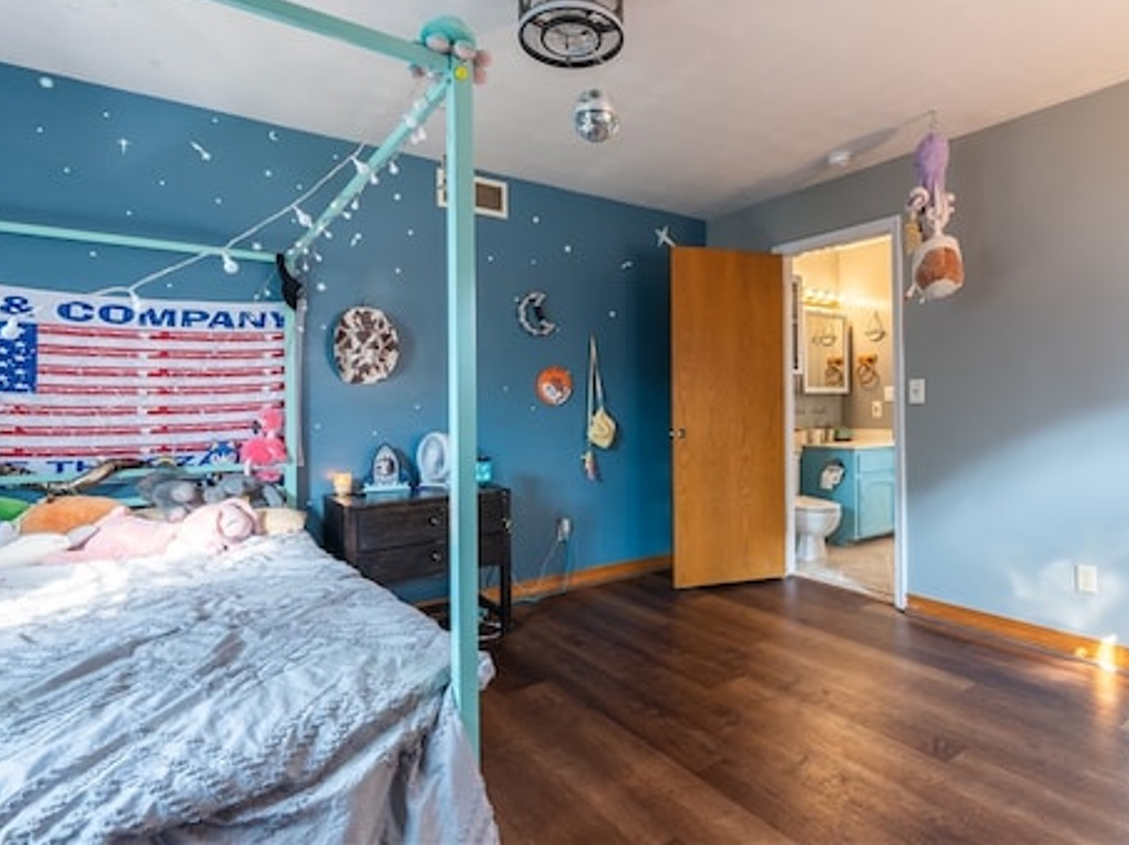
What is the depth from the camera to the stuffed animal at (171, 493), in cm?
234.4
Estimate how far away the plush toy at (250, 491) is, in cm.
252.5
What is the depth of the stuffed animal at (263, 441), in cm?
264.1
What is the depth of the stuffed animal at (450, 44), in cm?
121.1
